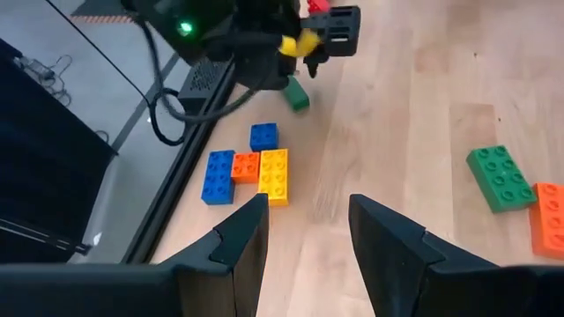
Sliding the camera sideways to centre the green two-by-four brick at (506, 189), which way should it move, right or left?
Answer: right
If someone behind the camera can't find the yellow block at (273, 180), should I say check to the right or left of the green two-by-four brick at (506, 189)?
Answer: left
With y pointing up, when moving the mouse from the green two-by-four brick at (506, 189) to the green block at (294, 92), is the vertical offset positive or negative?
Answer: positive
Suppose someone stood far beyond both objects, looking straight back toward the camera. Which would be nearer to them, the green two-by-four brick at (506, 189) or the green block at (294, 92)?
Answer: the green block
